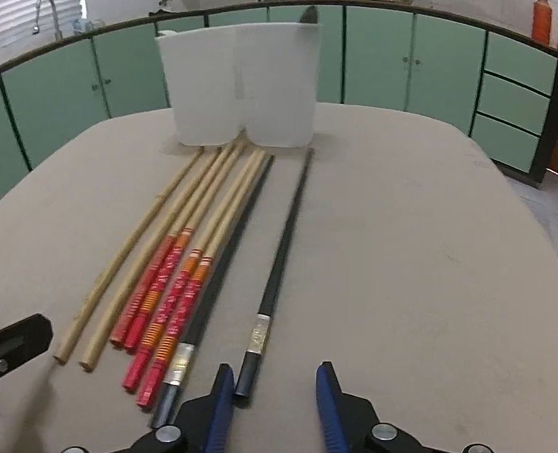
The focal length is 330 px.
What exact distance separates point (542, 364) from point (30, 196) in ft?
1.528

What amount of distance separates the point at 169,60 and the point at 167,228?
6.84 inches

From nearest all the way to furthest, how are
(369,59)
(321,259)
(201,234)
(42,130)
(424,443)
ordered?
(424,443) < (321,259) < (201,234) < (42,130) < (369,59)

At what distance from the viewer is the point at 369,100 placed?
5.579ft

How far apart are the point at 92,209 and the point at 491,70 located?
1740mm

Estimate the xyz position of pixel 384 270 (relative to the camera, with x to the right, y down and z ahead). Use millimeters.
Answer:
(57, 23, 169)

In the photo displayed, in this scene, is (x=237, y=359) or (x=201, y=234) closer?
(x=237, y=359)

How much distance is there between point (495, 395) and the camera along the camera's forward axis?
0.104 meters

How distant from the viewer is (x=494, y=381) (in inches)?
4.31

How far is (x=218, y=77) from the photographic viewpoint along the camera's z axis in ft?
0.918

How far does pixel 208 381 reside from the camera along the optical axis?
0.120 meters

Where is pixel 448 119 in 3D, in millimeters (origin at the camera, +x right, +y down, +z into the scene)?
(890, -609, 1504)

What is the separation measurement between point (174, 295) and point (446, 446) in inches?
5.65

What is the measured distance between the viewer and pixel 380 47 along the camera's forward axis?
4.866 ft

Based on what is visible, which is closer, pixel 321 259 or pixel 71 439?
pixel 71 439

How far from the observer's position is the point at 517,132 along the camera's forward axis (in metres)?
1.298

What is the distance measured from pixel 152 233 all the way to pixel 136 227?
0.014 m

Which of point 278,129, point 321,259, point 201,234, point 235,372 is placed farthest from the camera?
point 278,129

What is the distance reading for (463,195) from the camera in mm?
237

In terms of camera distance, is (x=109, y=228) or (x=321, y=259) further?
(x=109, y=228)

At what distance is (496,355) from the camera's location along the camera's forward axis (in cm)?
12.0

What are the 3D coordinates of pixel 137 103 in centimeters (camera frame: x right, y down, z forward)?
(-78.4, -73.1, 163.0)

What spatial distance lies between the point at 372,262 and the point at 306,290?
43 mm
